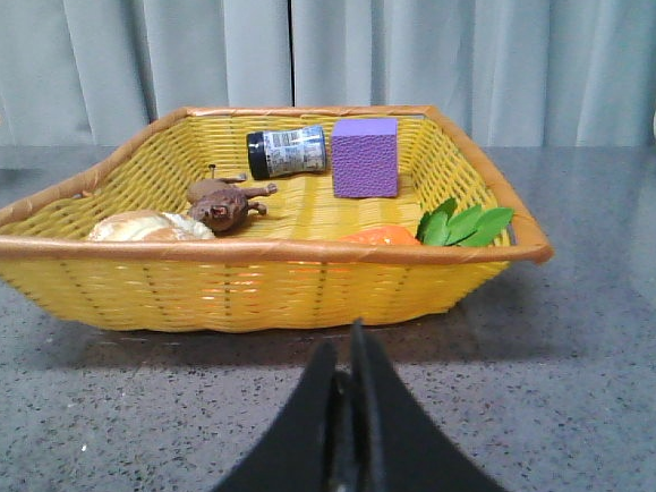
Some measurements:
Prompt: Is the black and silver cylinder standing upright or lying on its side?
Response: Lying on its side

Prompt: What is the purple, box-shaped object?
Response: A purple block

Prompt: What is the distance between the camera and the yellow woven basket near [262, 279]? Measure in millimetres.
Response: 266 mm

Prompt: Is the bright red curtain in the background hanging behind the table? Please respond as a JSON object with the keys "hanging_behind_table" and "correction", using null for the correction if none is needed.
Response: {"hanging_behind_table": true, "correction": "The curtain is pale grey, not bright red."}

